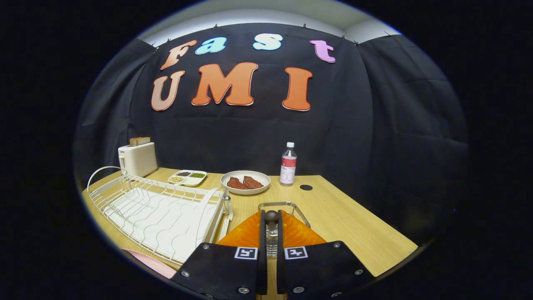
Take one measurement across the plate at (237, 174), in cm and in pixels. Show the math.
Actual size ≈ 18.3 cm
Edges: (221, 182), (270, 182)
Size in pixels = 270 - 221 = 49 px
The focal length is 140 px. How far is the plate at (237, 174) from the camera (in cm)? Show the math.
Depth = focal length × actual size / size in pixels = 140 × 18.3 / 49 = 52.3 cm
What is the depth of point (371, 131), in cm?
63.6
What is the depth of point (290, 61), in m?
0.574
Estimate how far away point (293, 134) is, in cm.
66.1
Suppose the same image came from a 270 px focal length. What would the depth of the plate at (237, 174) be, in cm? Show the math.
Depth = focal length × actual size / size in pixels = 270 × 18.3 / 49 = 100.8 cm
